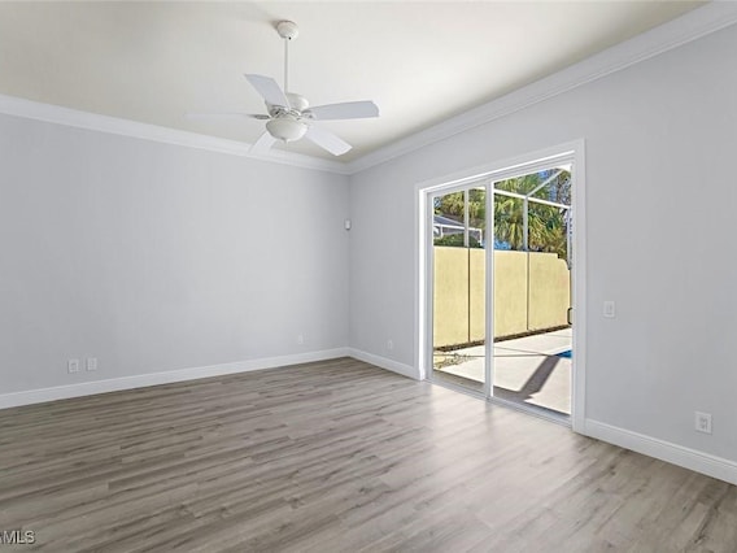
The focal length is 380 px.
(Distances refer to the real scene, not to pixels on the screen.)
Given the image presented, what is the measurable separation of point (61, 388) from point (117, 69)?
10.3 feet

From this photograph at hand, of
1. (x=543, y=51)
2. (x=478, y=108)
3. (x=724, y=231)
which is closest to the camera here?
(x=724, y=231)

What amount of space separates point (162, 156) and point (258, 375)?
2867 mm

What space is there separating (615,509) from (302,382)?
10.5 feet

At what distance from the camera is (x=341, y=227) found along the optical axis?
5.78 meters

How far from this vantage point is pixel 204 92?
135 inches

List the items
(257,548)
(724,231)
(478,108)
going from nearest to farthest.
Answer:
(257,548)
(724,231)
(478,108)

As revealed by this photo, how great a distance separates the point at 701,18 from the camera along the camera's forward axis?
7.93 ft

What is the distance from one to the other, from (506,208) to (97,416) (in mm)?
4369

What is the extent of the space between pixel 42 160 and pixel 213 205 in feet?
5.47

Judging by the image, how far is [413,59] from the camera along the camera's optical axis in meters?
2.91

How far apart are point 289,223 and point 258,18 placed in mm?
3027

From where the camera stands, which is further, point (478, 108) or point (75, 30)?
point (478, 108)

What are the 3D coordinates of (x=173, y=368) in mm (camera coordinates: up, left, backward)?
(-1086, 2323, -4424)

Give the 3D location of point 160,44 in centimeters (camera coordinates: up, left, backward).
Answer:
(169, 152, -270)

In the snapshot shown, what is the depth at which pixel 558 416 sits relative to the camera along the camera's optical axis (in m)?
3.39

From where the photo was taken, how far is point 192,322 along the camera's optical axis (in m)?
4.55

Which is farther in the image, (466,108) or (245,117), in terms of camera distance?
(466,108)

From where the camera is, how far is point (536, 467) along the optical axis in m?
2.54

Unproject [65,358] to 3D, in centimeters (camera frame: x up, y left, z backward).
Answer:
(-84, 311, -380)

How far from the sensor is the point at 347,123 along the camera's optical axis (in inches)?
164

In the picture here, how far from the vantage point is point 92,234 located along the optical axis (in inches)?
155

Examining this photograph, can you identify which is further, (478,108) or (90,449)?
(478,108)
